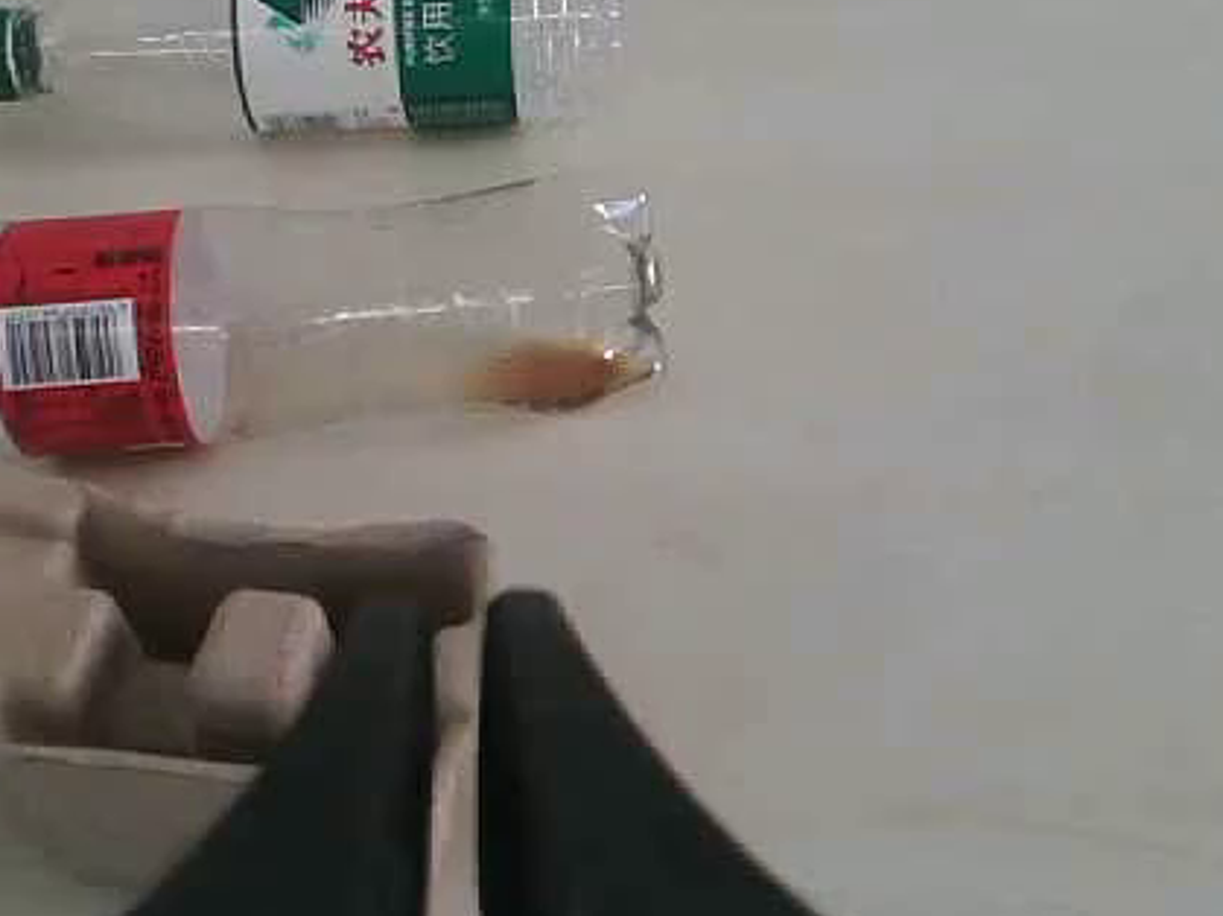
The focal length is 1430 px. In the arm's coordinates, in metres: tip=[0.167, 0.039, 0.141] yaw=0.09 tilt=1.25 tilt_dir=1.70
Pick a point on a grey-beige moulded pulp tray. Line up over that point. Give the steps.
Grey-beige moulded pulp tray: at (89, 669)
Spot straight below the gripper: below the picture
Offset right in the picture ≈ -0.083 m
Offset up in the picture ≈ 0.104 m
Picture right, in the arm's axes = (cos(yaw), sin(yaw)) = (cos(0.09), sin(0.09)) = (0.996, 0.090)
Picture up, in the arm's axes = (-sin(yaw), cos(yaw)) = (-0.090, 0.996)
Move = offset right × picture right + offset up × picture up = -0.083 × (0.996, 0.090) + 0.104 × (-0.090, 0.996) = (-0.092, 0.096) m
Goal = tip + move = (0.167, 0.039) + (-0.092, 0.096) = (0.075, 0.135) m
Distance to move = √((-0.092)² + 0.096²) = 0.133 m
Already lined up (within 0.02 m)? 0.133 ≥ 0.02, so no
